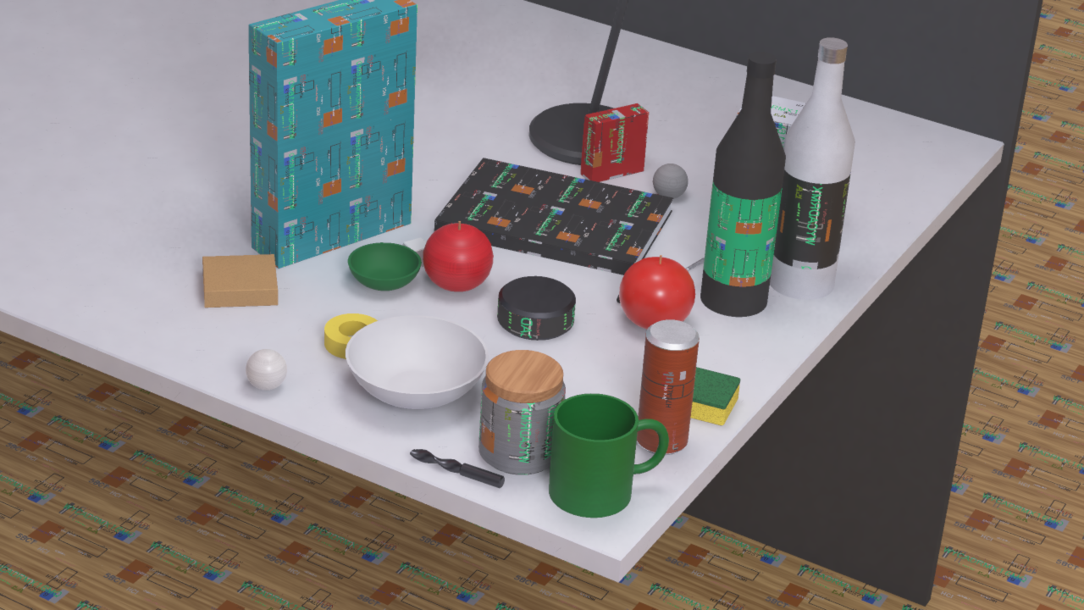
The distance of the box located at 240,280 from point 638,308 is about 0.44 m.
The box located at 240,280 sits 2.50 m from the camera.
Point 705,154 is at a depth of 2.86 m.
The distance between the lens and the bottle located at 745,202 is 2.46 m.
A straight line from the book located at 558,215 to point 462,276 would be 0.21 m long.
